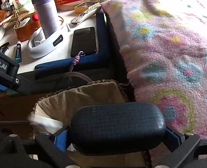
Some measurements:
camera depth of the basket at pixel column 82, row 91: 30.3 centimetres
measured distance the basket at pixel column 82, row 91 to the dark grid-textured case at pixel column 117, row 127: 20.5 centimetres
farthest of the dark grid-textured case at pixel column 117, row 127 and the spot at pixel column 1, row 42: The spot at pixel column 1, row 42
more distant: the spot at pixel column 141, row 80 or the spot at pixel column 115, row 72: The spot at pixel column 115, row 72
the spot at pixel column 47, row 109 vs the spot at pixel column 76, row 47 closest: The spot at pixel column 47, row 109
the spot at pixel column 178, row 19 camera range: 31.5 centimetres
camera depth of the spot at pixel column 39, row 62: 42.8 centimetres
